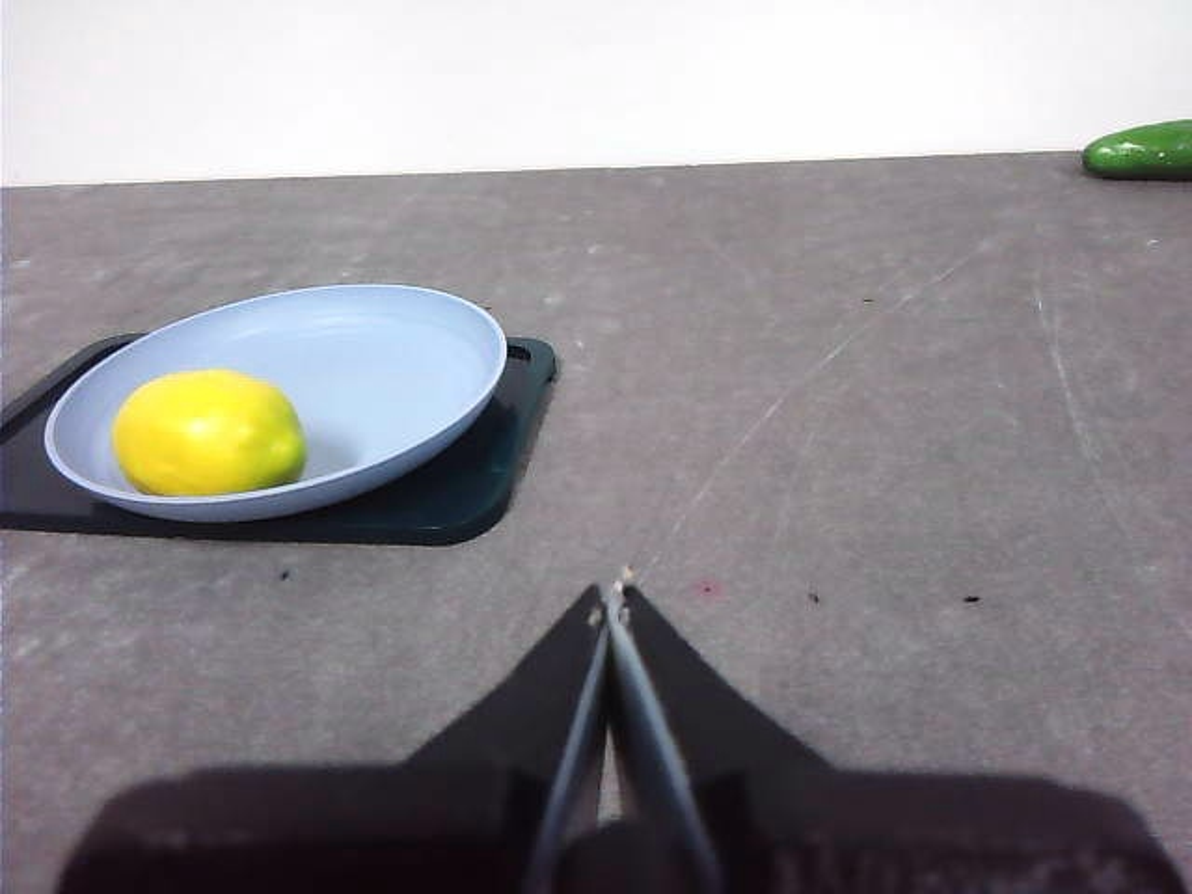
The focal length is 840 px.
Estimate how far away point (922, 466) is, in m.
0.36
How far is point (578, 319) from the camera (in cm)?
49.6
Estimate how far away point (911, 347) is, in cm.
44.3
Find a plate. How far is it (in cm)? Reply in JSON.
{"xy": [386, 371], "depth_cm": 42.6}
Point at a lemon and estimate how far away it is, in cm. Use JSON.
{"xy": [200, 433], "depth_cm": 30.8}
